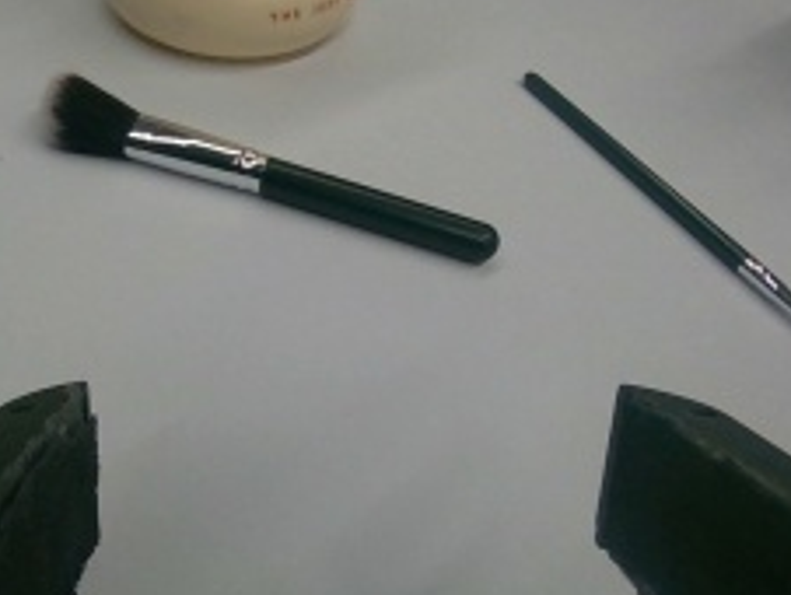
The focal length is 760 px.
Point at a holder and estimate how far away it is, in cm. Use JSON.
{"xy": [232, 5], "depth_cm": 26.7}
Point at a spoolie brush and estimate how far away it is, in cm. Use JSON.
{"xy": [708, 236], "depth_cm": 24.7}
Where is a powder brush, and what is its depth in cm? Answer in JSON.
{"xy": [278, 173], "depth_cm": 23.9}
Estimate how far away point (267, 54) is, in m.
0.285
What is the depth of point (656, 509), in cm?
9.0
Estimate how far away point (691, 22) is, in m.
0.348
